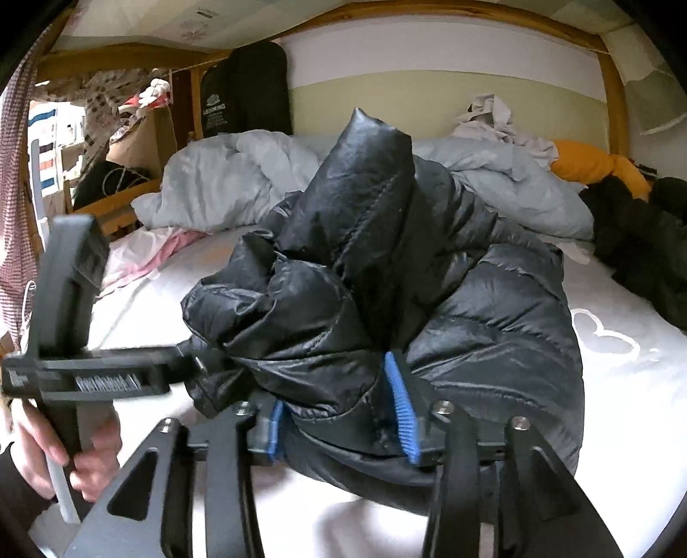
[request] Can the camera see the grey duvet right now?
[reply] yes
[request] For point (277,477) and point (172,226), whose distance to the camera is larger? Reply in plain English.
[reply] Depth comparison of point (277,477) and point (172,226): the farther is point (172,226).
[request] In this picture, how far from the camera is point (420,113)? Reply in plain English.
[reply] Point (420,113) appears at a camera distance of 31.7 inches.
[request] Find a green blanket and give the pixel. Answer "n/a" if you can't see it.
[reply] n/a
